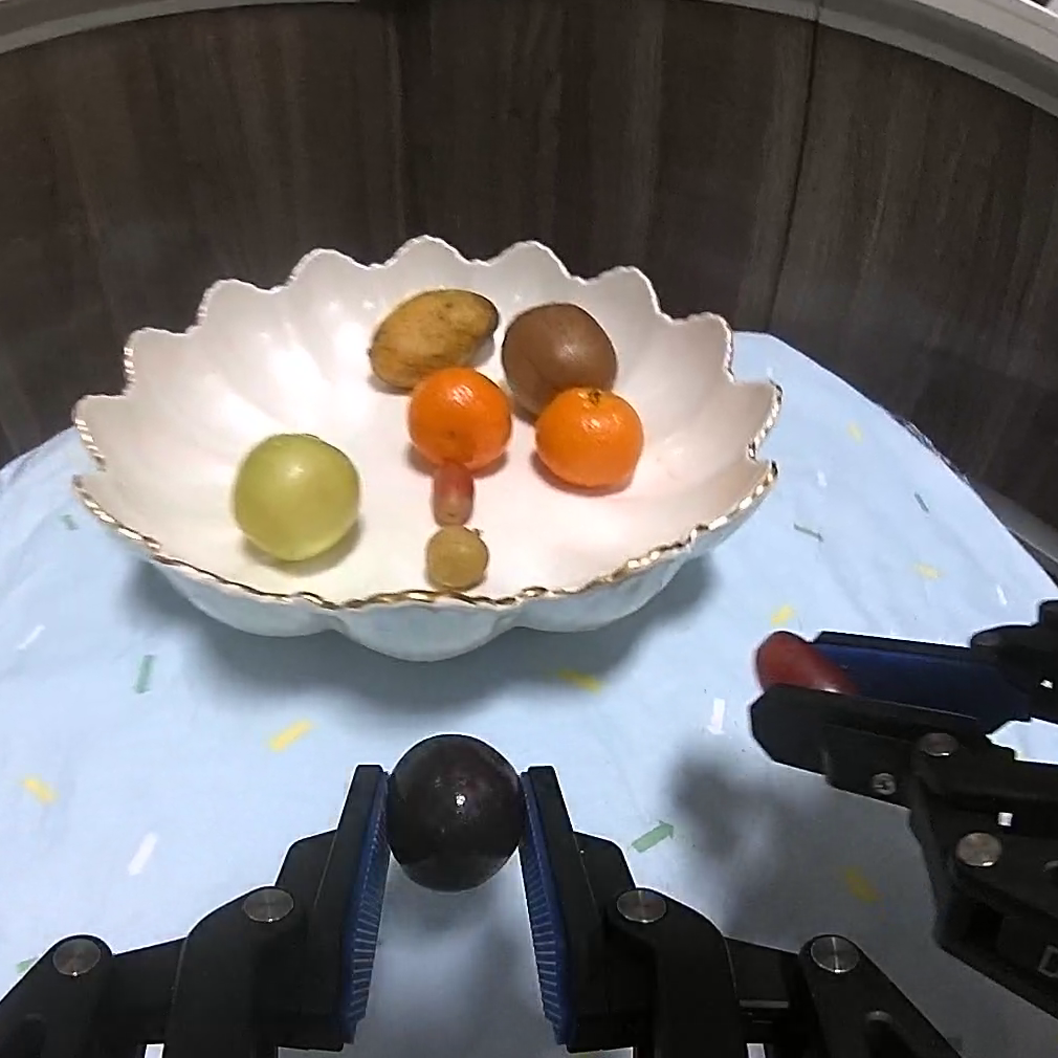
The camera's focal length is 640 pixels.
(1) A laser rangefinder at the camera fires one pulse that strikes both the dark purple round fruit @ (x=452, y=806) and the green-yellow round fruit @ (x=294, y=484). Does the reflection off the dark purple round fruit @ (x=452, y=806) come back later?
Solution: no
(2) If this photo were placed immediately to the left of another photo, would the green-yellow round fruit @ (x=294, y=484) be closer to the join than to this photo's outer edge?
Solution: no
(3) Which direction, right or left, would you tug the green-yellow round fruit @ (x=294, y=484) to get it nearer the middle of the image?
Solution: right
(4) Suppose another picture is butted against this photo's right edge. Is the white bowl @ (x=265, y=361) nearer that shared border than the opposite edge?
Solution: no
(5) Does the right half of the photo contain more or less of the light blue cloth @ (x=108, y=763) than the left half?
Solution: less
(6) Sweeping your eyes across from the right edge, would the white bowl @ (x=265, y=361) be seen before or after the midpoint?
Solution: after
